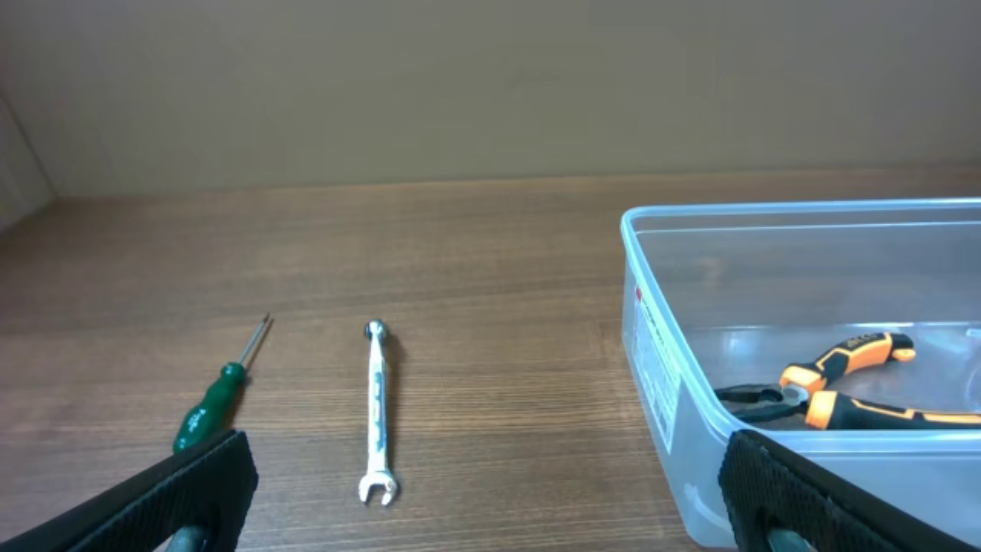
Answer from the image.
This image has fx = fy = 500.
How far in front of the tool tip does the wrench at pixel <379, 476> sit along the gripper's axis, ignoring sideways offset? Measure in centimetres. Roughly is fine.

12

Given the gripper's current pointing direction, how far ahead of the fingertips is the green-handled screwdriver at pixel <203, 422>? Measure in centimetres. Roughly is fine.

15

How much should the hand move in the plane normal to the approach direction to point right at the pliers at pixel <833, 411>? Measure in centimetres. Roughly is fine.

19 right and 12 down

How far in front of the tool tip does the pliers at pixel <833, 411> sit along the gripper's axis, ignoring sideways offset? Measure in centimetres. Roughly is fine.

15

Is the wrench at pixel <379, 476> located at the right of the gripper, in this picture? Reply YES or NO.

NO

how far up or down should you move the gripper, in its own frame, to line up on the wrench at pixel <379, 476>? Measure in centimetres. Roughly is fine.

14 down

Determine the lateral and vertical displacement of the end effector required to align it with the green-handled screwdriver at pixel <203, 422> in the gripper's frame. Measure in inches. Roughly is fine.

7 left and 5 down

